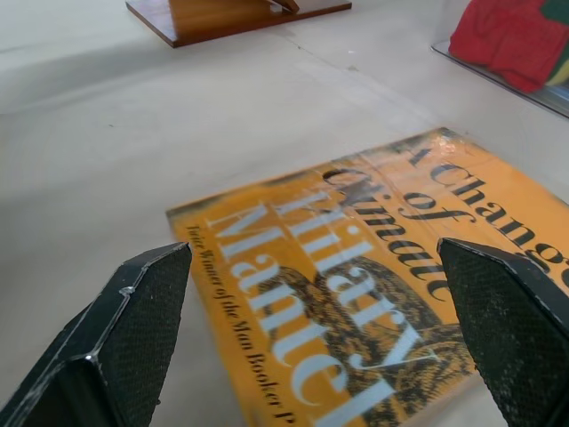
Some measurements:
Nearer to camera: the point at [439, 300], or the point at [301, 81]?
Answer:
the point at [439, 300]
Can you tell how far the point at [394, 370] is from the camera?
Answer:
15.4 cm
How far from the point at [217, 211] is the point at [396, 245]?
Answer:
10.8 cm
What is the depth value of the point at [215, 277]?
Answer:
18.5 cm
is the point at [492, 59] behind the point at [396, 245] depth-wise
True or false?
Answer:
true
